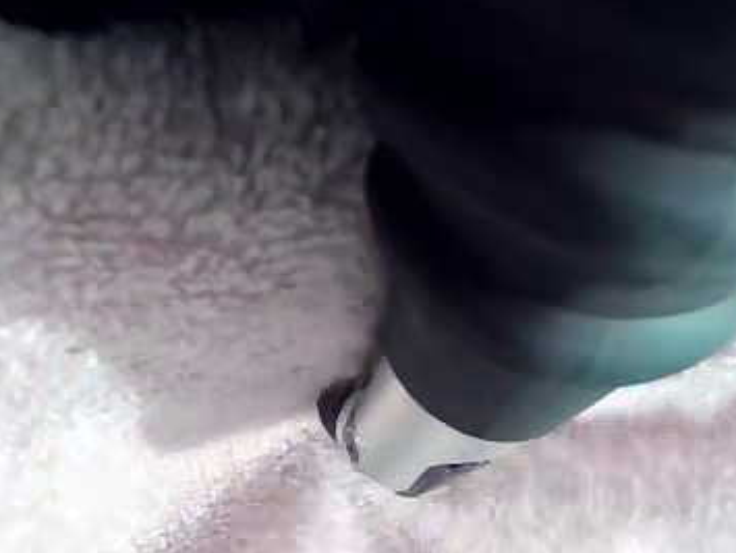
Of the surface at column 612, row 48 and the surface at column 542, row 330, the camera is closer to the surface at column 612, row 48.
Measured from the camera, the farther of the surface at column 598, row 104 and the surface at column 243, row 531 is the surface at column 243, row 531.
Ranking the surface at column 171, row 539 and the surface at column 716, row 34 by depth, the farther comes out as the surface at column 171, row 539.
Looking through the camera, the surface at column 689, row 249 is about 6.7 centimeters away.
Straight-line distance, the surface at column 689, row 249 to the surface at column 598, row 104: 1.9 centimeters.
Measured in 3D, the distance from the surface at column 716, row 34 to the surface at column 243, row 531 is 9.5 centimeters.
